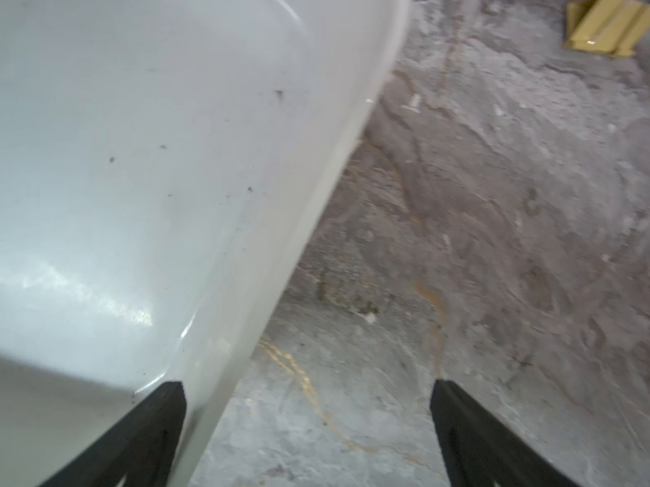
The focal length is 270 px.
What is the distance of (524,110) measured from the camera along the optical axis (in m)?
0.18

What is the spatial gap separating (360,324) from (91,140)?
6.42 inches

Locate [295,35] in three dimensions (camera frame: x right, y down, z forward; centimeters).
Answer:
(-1.6, -10.4, 14.5)

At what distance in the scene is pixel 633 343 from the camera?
0.22 m

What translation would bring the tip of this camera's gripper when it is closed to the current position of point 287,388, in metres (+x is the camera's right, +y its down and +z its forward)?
(-0.017, 0.026, 0.057)

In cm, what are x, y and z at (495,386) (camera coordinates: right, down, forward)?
(11.2, 8.9, 18.9)

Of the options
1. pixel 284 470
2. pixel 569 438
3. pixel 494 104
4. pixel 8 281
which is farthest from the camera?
pixel 569 438

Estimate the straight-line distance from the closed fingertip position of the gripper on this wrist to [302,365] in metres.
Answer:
0.06

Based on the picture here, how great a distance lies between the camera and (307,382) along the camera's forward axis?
0.16 metres

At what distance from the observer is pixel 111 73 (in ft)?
0.40

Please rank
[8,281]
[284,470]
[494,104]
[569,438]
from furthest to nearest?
[569,438] > [494,104] > [284,470] > [8,281]

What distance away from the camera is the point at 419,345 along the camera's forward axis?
17.3 cm

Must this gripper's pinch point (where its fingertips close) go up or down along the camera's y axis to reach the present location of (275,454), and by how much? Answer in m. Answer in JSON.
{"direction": "down", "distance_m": 0.061}

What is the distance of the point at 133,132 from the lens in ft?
0.41

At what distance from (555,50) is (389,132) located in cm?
13.2

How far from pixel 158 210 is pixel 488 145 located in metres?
0.20

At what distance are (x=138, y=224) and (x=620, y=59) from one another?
328 millimetres

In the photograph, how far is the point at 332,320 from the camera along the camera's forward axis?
0.16 metres

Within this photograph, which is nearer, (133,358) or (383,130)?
(133,358)

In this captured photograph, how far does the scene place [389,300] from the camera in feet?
0.55

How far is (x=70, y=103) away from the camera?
11.9 centimetres

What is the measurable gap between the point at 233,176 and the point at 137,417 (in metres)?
0.10

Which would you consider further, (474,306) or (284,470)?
(474,306)

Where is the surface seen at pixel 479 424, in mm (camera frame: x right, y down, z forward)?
(40, 44, 74)

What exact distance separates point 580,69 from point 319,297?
0.23 metres

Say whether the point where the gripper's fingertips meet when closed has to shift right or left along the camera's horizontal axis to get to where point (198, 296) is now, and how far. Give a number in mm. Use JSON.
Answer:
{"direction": "left", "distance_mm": 61}

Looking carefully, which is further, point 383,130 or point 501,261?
point 501,261
